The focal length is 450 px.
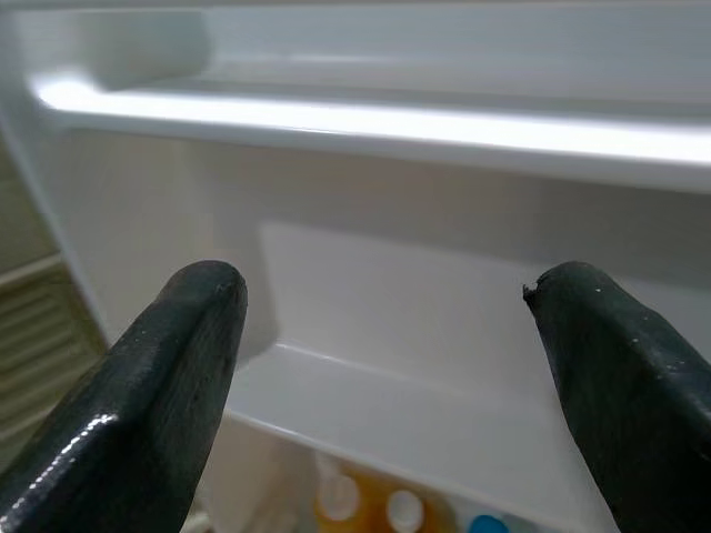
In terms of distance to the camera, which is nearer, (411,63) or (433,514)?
(411,63)

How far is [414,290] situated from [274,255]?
8.9cm

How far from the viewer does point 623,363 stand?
0.226 ft

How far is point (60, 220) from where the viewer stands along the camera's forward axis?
211 mm

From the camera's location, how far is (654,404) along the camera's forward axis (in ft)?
0.206

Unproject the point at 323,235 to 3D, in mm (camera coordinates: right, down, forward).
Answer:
(-17, -15, 252)

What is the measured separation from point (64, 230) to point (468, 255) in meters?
0.193

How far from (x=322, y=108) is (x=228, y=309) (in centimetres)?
9.5

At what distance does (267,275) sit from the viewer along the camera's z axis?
0.290 metres

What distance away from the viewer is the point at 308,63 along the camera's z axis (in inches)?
8.06

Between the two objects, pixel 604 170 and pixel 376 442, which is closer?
pixel 604 170

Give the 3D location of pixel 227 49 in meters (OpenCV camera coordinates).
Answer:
(-0.061, -0.101, 0.214)

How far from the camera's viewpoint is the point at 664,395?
61mm

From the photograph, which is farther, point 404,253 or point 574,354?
point 404,253

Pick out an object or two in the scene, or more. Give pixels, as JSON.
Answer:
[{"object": "blue cap", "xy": [488, 522]}]

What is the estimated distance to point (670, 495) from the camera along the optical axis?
0.061 m

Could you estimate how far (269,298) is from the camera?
0.991 ft

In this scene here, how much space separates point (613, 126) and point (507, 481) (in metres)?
0.194
